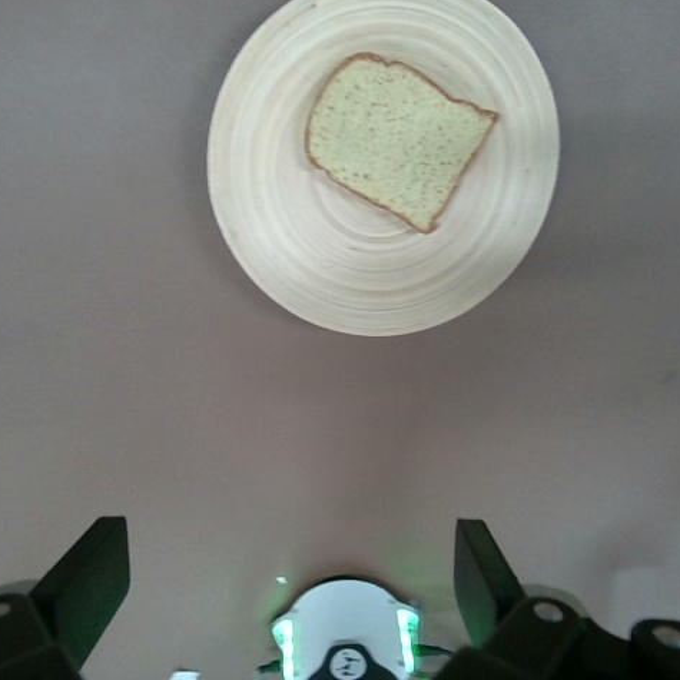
If the fingers spread to 10 cm, is the bread narrow enough for them? True or false? -> false
Does the bread need to move down or up in the image so that it reaches the plate located at <342, 264>? -> down
